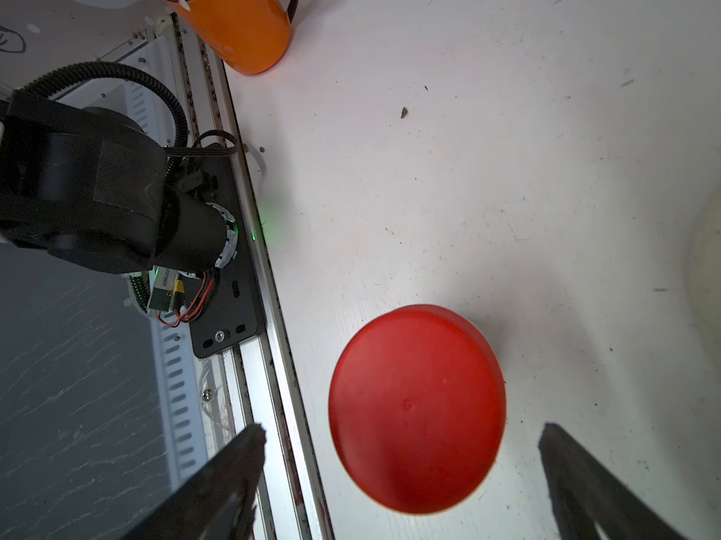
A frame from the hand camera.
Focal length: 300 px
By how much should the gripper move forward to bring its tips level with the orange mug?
29.3 centimetres from the fingertips.
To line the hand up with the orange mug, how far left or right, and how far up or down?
You'd go 15.4 centimetres left and 14.9 centimetres up.
